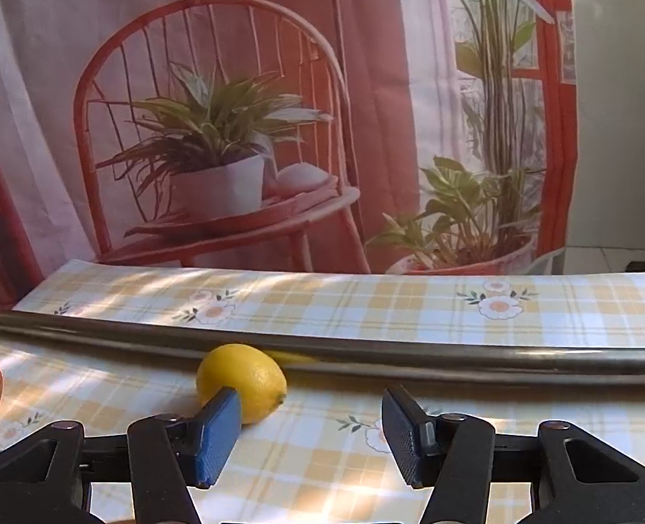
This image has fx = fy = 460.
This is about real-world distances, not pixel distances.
(1) Say how far point (235, 369) is from point (41, 391). Reply in plain English.
Solution: It's about 22.4 cm.
(2) How distant is point (394, 219) from point (441, 57)? Reply in plain English.
Solution: roughly 29.5 cm
(3) Who is nearer to the camera, point (441, 57) or point (368, 380)? Reply in plain English.
Solution: I'd say point (368, 380).
(4) If I drew a straight line from point (550, 211) to point (447, 184), how long would it be? Reply in plain English.
Solution: It comes to 27.3 cm.
(5) Depth reading at point (41, 391)? Reply in plain English.
Solution: That's 37.6 cm.
(6) Is point (550, 211) nearer to the camera than point (235, 369), or the other way round? Reply in plain English.
Solution: Point (235, 369) is the nearer one.
